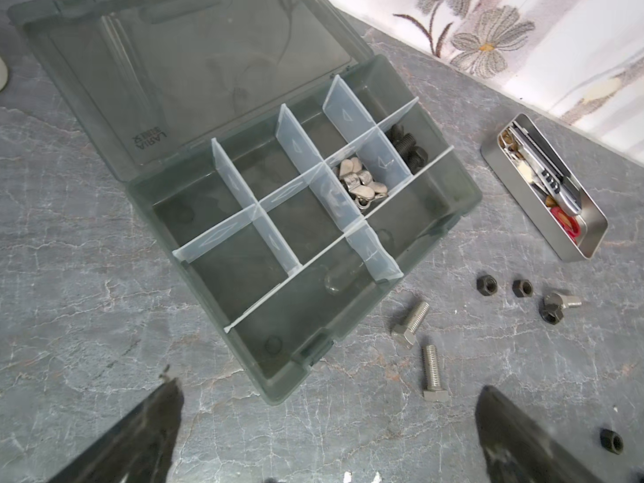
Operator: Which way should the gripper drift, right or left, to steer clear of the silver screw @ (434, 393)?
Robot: left
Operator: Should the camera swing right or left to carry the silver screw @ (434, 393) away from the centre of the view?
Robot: left
